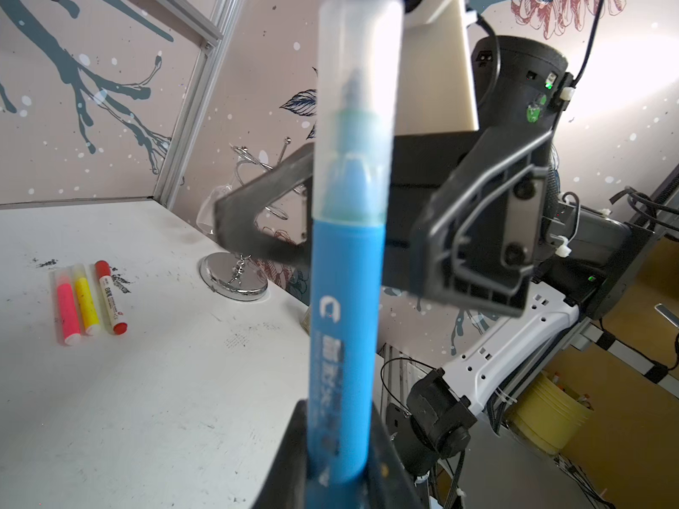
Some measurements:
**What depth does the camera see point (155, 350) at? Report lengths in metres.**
0.394 meters

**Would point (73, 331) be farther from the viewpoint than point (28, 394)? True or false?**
True

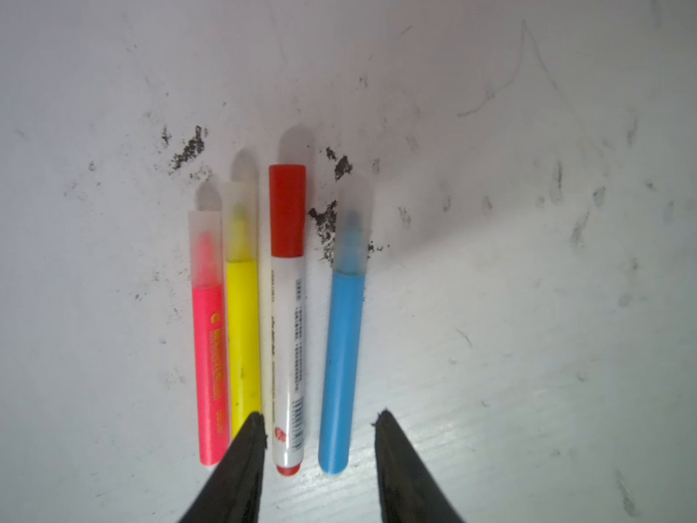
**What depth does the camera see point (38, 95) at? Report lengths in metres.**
0.152 meters

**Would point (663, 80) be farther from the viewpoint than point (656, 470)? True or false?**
False

